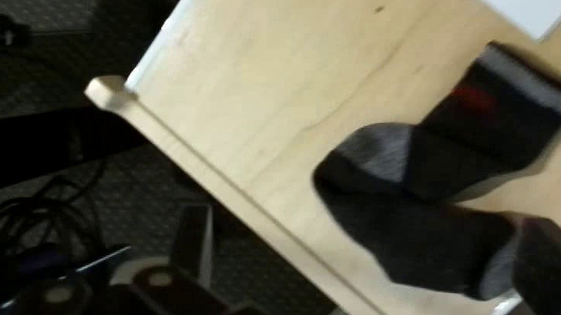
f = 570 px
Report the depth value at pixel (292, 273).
~1.25m
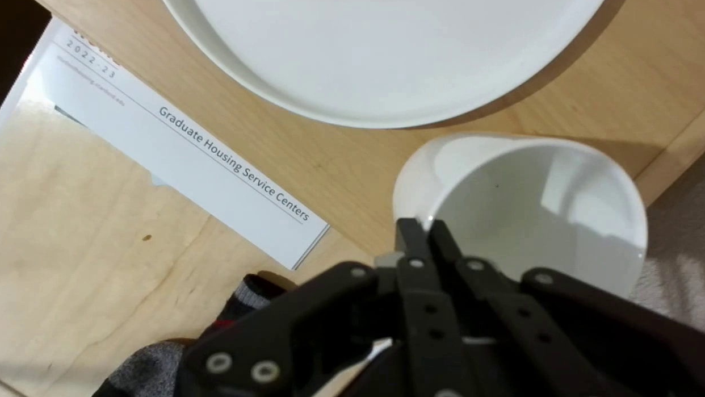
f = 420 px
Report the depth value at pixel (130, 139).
~0.28m
